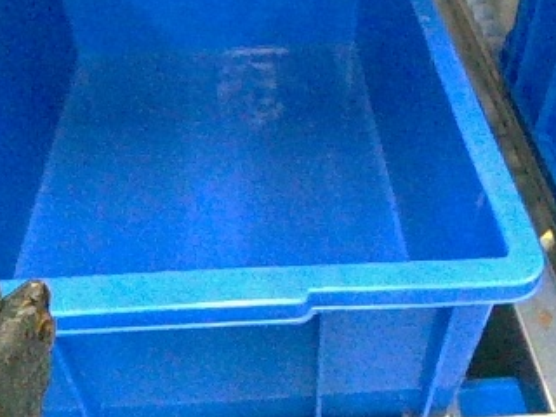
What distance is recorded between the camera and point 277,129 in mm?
670

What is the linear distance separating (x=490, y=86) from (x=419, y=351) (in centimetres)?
35.9

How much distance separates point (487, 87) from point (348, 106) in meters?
0.14

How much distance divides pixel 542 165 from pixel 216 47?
0.37 metres

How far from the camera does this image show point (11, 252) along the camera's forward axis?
54.8cm

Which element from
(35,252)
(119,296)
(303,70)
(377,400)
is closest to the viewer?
(119,296)

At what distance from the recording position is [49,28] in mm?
673

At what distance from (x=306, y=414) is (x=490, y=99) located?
37.2 cm

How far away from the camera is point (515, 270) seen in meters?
0.33

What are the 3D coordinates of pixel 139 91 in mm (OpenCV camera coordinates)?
(-145, -124, 723)

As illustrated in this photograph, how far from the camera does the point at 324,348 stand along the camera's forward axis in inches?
14.64

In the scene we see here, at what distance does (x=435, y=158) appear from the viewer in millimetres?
470

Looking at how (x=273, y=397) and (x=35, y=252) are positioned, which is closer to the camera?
(x=273, y=397)

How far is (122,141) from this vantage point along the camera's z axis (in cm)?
66.2

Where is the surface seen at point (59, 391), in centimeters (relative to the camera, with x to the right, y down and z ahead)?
(-12.0, 10.0, 39.2)

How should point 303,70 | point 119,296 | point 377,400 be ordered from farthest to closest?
point 303,70
point 377,400
point 119,296

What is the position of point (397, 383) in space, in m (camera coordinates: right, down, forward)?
(0.070, 0.101, 0.412)

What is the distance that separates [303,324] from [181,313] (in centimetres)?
6.6

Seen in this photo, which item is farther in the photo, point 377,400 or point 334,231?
point 334,231

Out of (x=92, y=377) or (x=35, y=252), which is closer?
(x=92, y=377)

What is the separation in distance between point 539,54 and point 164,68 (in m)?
0.39

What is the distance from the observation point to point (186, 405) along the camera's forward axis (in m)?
0.42

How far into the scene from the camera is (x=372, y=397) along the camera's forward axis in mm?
422
